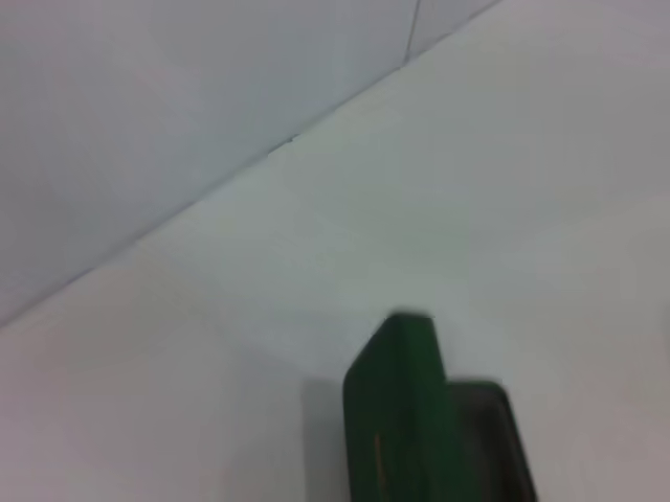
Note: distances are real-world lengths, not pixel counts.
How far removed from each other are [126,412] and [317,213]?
0.535 ft

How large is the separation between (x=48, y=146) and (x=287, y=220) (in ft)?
0.49

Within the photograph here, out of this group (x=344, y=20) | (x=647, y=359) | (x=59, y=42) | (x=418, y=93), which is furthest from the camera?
(x=418, y=93)

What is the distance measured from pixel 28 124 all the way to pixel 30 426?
0.439 feet

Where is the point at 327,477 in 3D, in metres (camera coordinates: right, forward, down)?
(0.000, 0.288, 0.100)

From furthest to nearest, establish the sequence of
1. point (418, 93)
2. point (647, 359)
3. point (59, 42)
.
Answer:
point (418, 93) → point (647, 359) → point (59, 42)

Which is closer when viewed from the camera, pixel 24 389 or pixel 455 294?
pixel 24 389

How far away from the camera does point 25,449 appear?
0.28 metres

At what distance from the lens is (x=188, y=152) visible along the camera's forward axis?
14.02 inches

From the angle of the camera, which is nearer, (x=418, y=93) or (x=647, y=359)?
(x=647, y=359)

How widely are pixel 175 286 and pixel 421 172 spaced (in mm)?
183

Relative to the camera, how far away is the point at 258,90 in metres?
0.38

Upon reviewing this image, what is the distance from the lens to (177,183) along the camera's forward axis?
364 millimetres

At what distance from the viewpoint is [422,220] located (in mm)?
401

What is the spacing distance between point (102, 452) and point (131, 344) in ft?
0.18

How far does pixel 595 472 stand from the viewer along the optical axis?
0.30 metres

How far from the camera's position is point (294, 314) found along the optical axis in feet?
1.13

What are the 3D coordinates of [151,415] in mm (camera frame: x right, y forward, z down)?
(-82, 299, 75)

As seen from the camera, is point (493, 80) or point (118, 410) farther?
point (493, 80)

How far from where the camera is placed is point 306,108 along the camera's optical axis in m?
0.43

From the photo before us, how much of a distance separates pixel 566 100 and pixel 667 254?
0.16 meters

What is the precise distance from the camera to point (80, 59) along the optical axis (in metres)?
0.27

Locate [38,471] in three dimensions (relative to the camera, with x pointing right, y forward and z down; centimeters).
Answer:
(-12.5, 27.8, 9.4)
